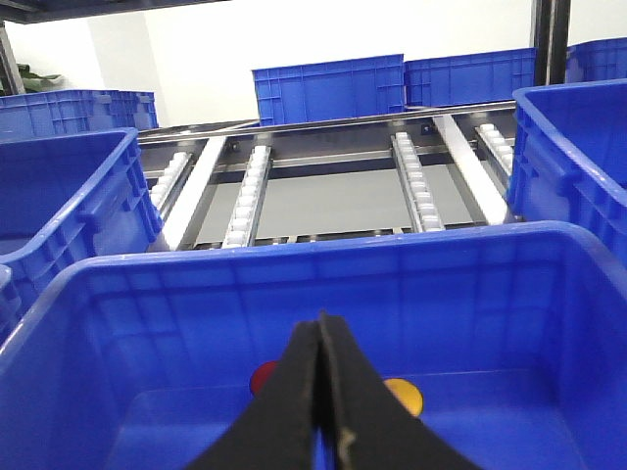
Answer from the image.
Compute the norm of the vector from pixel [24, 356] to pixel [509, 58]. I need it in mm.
Approximately 1752 millimetres.
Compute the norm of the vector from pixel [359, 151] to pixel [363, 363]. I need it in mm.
Approximately 1017 millimetres.
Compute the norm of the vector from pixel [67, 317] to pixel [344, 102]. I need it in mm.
Approximately 1159 millimetres.
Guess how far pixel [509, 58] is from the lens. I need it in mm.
Approximately 1690 millimetres.
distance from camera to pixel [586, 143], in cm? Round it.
Approximately 69 centimetres.
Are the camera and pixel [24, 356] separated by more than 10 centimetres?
Yes.
